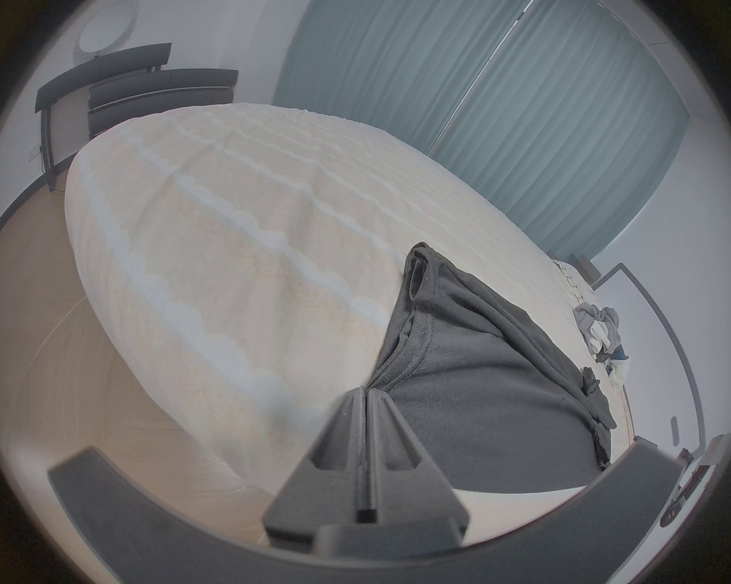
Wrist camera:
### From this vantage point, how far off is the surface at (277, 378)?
8 cm

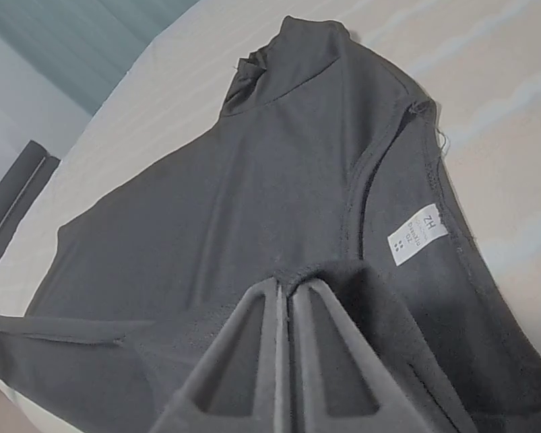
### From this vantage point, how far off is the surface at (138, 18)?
173 cm

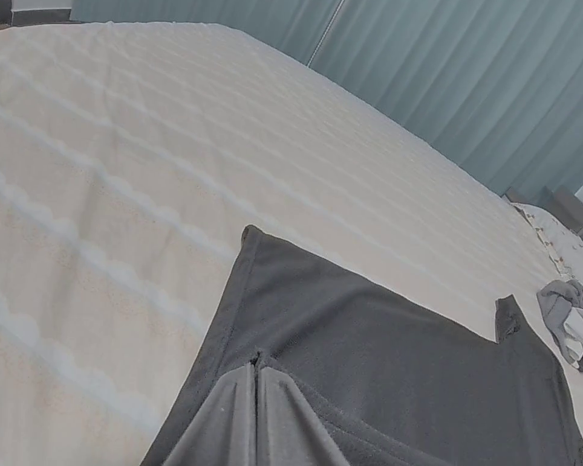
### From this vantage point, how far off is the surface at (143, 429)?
15 cm

